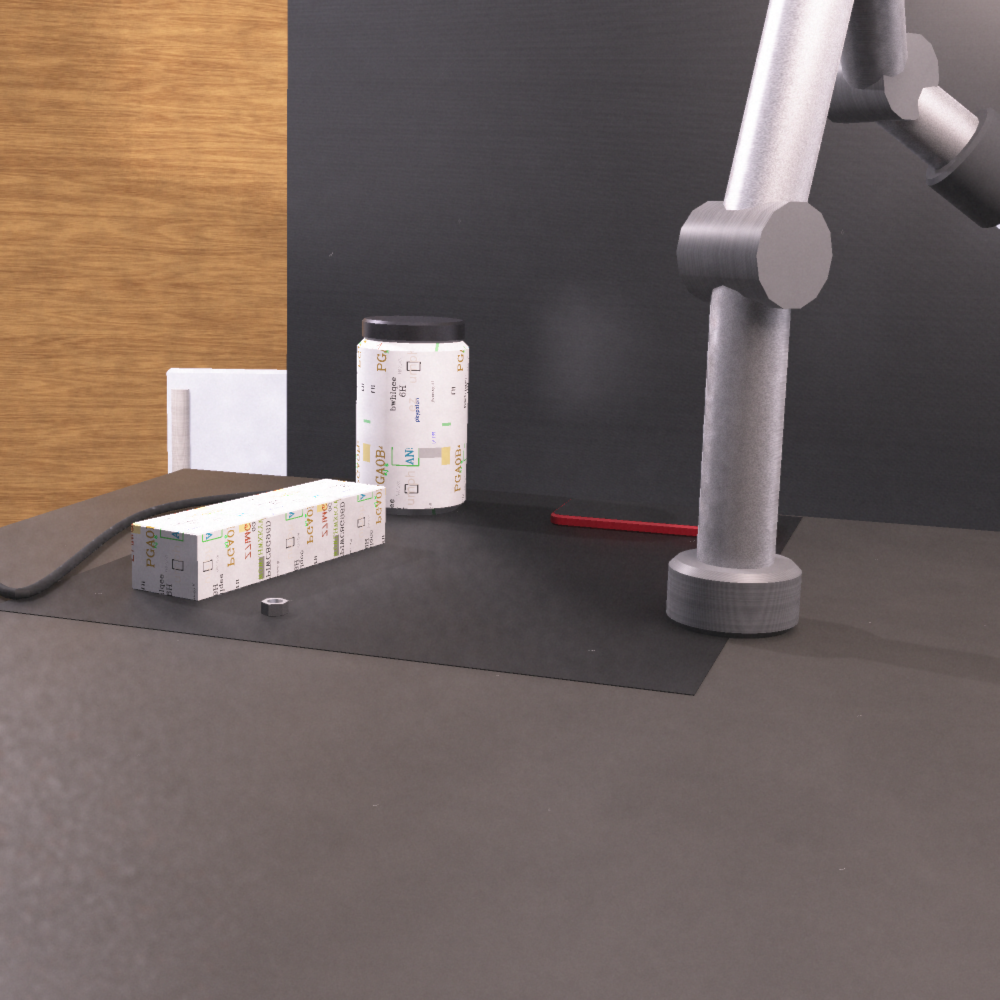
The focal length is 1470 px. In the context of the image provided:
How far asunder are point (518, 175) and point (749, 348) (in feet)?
2.18

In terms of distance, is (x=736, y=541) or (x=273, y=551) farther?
(x=273, y=551)

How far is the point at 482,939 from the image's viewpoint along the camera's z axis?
443 mm

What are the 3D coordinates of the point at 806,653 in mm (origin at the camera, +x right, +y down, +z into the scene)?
(157, 78, 753)

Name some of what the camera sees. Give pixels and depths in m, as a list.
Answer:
- box (255,538): 0.855 m
- phone (628,517): 1.047 m

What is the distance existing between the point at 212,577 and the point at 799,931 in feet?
1.50

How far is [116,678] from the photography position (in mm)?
681

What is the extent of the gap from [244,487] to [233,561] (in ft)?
1.10

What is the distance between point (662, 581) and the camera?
89.5 centimetres

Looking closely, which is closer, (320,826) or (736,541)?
(320,826)

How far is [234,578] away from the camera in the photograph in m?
0.84

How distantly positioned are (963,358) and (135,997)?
105.8 cm

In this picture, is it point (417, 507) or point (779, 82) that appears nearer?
point (779, 82)

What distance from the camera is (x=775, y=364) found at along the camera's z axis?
0.76m

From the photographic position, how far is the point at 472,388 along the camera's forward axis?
142.0 centimetres

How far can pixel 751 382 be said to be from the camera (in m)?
0.76

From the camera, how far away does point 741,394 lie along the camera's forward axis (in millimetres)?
763

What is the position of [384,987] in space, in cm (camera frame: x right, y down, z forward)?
(-3.2, 13.7, 41.4)
